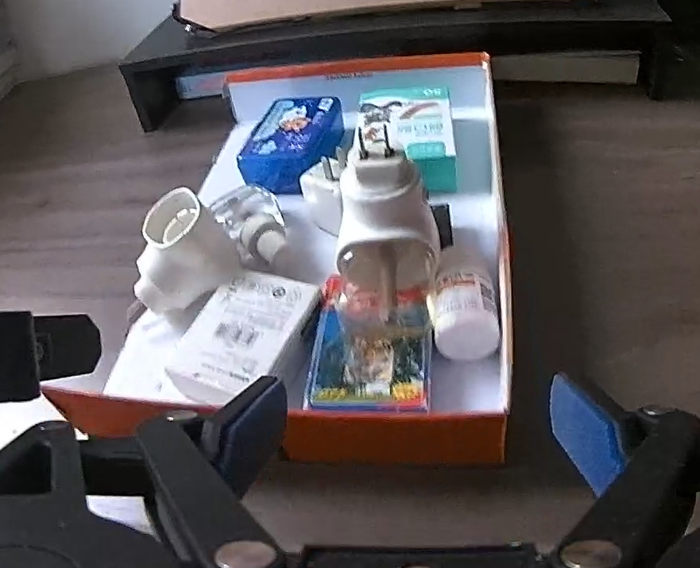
I need to know if the spot at pixel (281, 42) is closer than 0.7 m to the camera. Answer yes or no. Answer: Yes
What's the distance to the spot at pixel (686, 370) from the camera position? Tell me briefly. Answer: Depth: 0.268 m.
Next: the spot at pixel (350, 508) or the spot at pixel (95, 94), which is closer to the camera? Tell me briefly. Answer: The spot at pixel (350, 508), it seems.
From where the camera stands, is the spot at pixel (399, 521) or the spot at pixel (180, 330) closer? Tell me briefly. Answer: The nearer one is the spot at pixel (399, 521).
